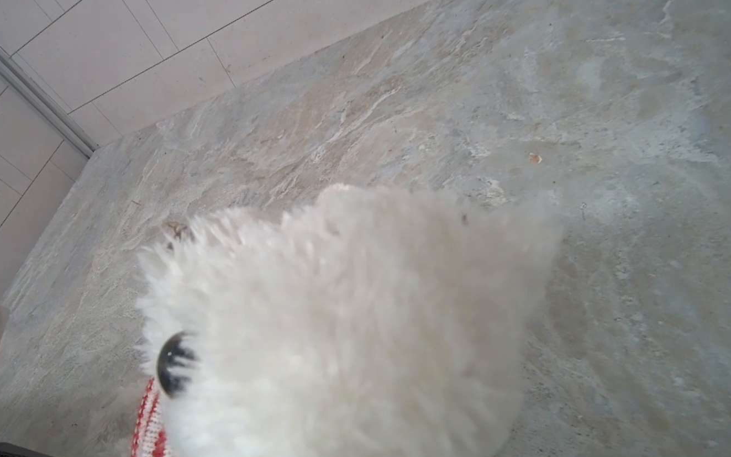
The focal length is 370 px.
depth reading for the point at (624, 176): 11.3 inches
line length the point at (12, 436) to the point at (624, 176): 23.5 inches
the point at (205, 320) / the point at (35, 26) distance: 32.4 inches
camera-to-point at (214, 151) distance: 20.6 inches
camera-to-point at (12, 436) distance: 12.5 inches
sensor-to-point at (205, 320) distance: 2.9 inches
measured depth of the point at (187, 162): 21.1 inches
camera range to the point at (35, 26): 23.4 inches
